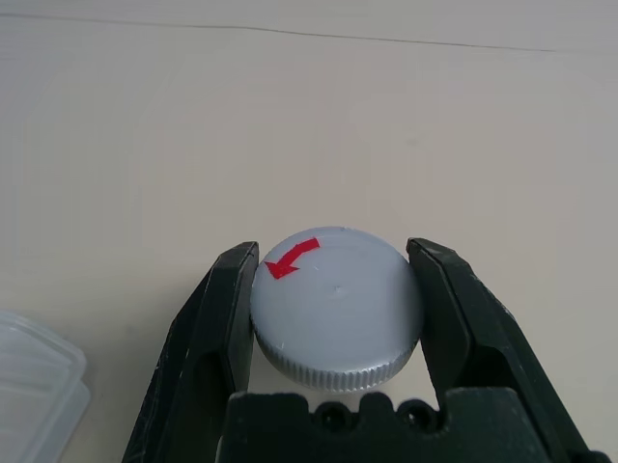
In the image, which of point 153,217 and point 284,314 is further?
point 153,217

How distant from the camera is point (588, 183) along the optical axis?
0.210 metres

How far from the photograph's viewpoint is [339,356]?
0.097 m

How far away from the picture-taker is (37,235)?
19.7 cm

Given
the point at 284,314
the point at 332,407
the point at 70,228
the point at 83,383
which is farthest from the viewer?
the point at 70,228

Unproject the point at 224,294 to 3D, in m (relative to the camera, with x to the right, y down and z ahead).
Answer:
(-0.019, 0.016, 0.094)

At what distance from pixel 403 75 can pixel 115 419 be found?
28.8 centimetres

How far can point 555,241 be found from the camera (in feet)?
0.603

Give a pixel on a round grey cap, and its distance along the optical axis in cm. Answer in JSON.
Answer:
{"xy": [336, 304], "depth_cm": 10.6}

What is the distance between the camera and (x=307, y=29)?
365mm

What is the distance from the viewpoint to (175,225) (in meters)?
0.200

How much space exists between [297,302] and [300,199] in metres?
0.109

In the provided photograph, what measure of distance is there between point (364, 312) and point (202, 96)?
0.239 m

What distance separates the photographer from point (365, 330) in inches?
4.01

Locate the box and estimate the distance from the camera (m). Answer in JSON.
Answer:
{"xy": [34, 386], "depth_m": 0.146}

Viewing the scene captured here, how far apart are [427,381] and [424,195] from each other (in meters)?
0.102

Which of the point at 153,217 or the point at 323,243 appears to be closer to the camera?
the point at 323,243

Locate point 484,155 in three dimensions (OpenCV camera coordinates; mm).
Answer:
(110, -45, 229)

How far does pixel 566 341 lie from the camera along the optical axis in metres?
0.152
